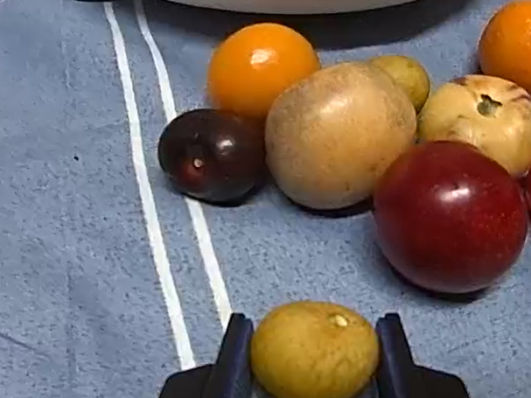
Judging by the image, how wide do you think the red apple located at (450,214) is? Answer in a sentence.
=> It's about 0.040 meters across.
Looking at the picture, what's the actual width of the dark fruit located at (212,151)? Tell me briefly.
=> Something like 0.031 meters.
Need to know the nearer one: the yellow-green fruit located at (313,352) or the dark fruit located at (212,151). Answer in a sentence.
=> The yellow-green fruit is closer.
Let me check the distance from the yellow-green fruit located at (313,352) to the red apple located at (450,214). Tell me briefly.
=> ~0.046 meters
